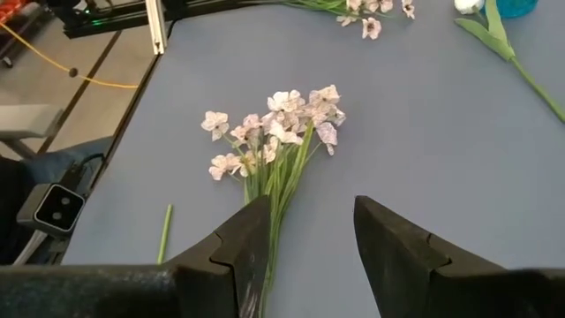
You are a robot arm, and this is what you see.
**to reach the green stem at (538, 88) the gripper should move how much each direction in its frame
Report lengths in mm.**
Right 256 mm; up 22 mm; forward 210 mm.

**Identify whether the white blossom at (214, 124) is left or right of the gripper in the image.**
Left.

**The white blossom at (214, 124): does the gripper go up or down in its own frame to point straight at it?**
Down.

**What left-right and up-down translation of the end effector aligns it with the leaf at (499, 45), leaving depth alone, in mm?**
Right 242 mm; up 66 mm.

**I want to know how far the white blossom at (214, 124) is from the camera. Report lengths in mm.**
Approximately 340 mm.

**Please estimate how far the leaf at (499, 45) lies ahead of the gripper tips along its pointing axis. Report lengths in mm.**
Approximately 266 mm.

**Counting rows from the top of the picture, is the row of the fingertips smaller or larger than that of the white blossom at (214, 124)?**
Larger.

